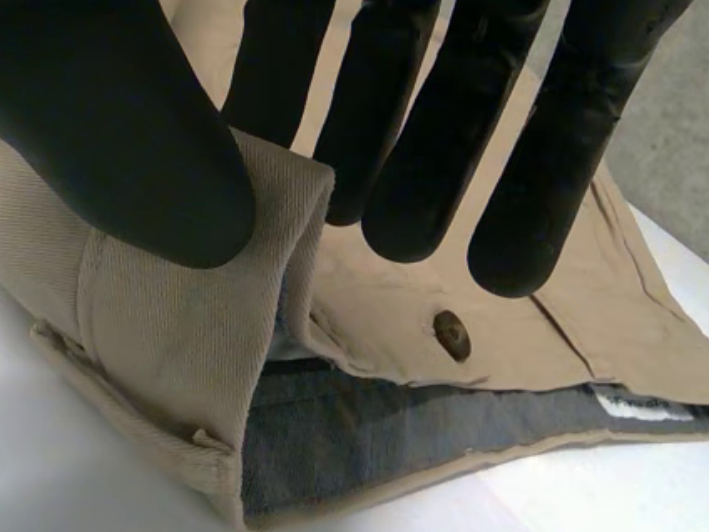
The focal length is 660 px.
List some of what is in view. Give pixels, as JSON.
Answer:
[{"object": "waistband", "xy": [173, 342]}, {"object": "button", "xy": [452, 335]}]

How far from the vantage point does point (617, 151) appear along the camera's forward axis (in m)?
0.689

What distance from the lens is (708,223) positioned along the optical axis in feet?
2.150

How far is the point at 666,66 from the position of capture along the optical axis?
0.654 meters

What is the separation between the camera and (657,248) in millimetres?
619
